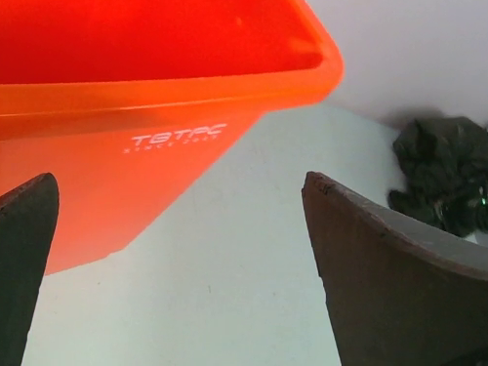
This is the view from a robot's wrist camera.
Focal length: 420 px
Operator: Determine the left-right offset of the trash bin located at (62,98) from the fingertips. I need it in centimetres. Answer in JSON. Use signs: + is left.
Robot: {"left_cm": 5.2}
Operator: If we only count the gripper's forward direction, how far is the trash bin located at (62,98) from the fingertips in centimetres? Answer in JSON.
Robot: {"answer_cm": 4.9}
